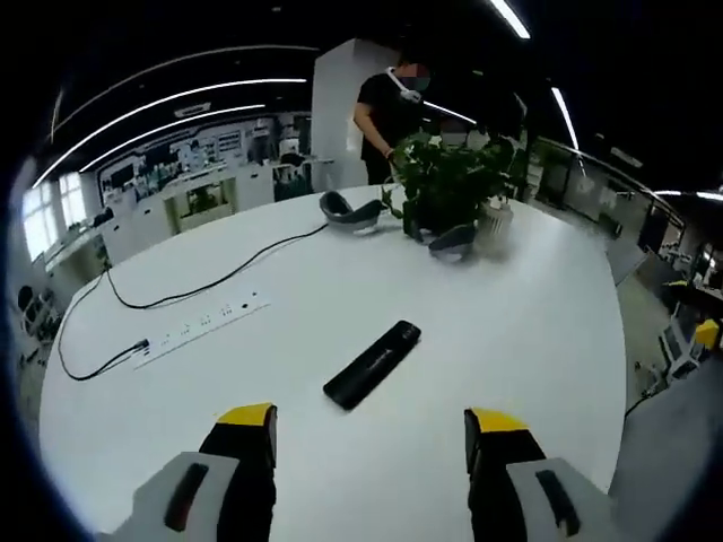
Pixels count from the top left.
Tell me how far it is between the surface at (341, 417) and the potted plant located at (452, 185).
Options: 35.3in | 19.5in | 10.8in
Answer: 19.5in
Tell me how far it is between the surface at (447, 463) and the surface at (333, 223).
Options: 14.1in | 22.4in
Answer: 22.4in
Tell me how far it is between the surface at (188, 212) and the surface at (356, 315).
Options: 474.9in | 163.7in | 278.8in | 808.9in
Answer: 163.7in
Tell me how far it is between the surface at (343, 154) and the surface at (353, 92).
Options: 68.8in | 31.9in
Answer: 31.9in
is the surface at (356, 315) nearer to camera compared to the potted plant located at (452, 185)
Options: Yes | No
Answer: Yes
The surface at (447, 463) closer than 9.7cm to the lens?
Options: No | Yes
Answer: No
